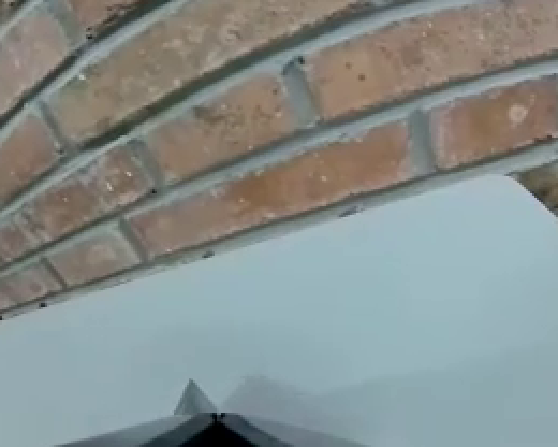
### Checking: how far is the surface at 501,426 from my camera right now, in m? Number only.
0.099

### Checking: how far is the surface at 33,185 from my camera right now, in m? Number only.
0.234

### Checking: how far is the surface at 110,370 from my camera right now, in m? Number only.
0.192

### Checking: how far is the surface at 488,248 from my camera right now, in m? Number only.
0.172

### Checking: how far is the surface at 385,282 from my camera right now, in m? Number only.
0.180

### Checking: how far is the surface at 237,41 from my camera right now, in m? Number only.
0.183

